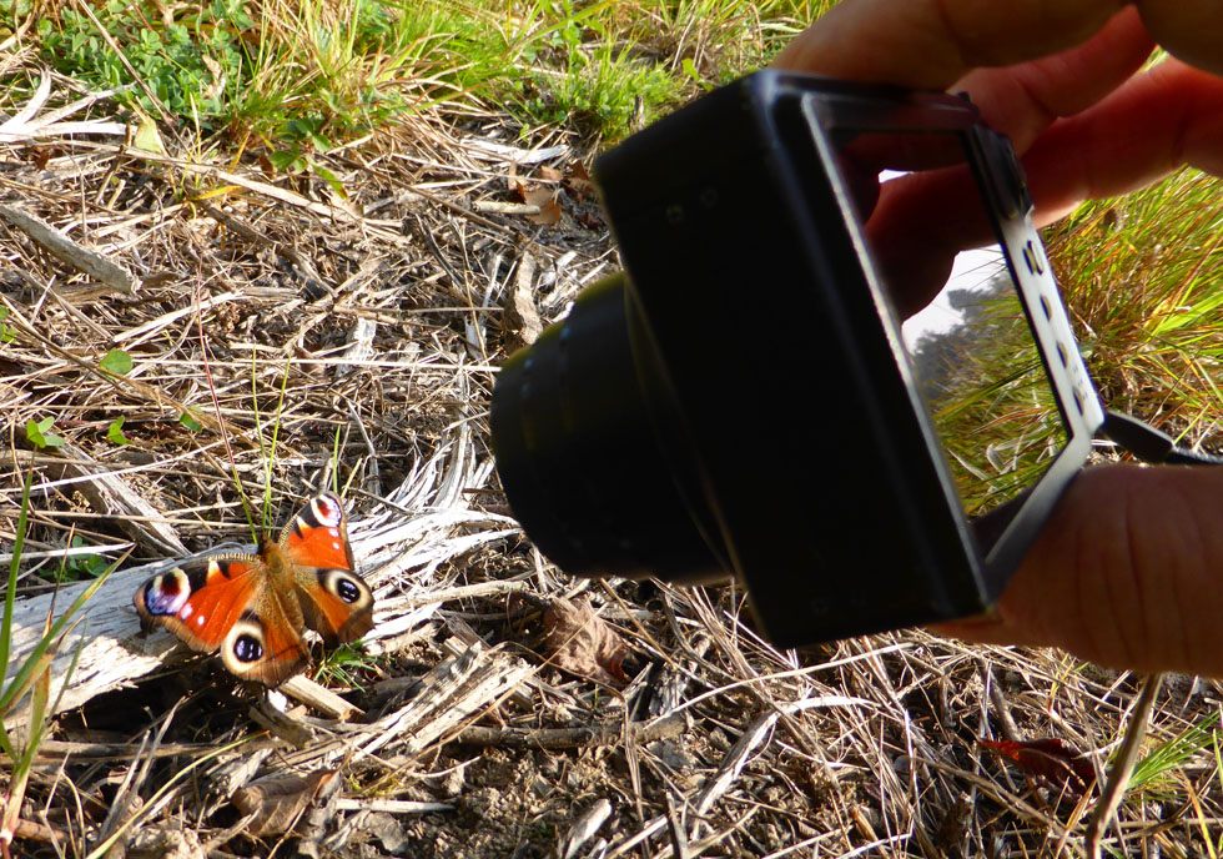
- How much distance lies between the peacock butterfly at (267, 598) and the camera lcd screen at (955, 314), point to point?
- 6.4 in.
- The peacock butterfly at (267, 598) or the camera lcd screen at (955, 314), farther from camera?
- The peacock butterfly.
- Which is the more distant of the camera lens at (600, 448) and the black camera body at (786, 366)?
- The camera lens.
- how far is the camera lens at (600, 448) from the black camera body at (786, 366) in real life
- 1.5 in.
